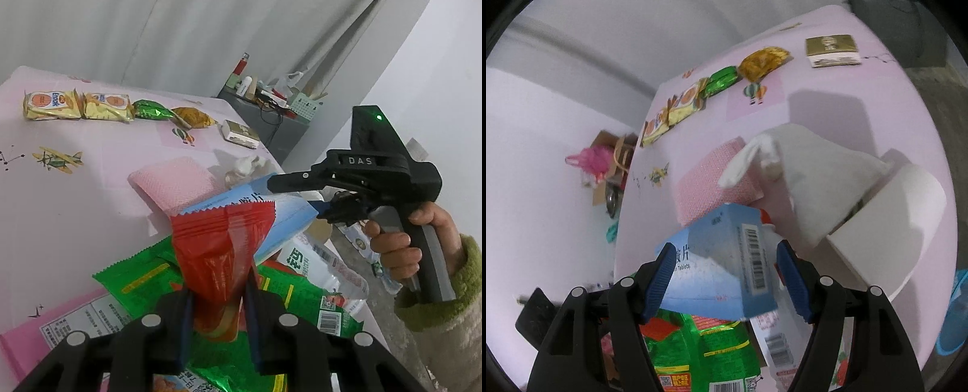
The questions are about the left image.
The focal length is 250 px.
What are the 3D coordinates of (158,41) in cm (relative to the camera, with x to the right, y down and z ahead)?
(-33.5, -66.9, 87.8)

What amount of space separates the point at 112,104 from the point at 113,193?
20.0cm

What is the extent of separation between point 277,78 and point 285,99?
17.7 centimetres

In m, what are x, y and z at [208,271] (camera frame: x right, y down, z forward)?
(-0.012, 0.029, 0.091)

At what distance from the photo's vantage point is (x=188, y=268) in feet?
0.307

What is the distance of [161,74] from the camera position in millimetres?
992

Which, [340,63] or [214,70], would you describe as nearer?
[214,70]

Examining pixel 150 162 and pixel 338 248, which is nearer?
pixel 150 162

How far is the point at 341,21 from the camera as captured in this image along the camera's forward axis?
122.5 centimetres

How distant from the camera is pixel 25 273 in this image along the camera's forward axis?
0.140 meters

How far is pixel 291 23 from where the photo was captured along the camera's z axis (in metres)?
1.152

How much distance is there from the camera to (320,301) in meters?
0.222

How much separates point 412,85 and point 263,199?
1.795m

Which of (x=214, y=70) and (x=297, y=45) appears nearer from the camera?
(x=214, y=70)

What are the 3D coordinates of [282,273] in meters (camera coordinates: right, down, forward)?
(0.042, 0.075, 0.235)

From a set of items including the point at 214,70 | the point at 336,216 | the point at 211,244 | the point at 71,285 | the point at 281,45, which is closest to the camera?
the point at 211,244

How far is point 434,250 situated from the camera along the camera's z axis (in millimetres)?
173

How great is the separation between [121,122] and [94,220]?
0.216 metres

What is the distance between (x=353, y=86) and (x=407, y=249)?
4.750 feet

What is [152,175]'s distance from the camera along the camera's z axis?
1.026 ft

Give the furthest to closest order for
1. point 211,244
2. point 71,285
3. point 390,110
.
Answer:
point 390,110, point 71,285, point 211,244

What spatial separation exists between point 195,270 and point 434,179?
0.221 metres

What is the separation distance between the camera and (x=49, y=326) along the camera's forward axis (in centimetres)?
12.6
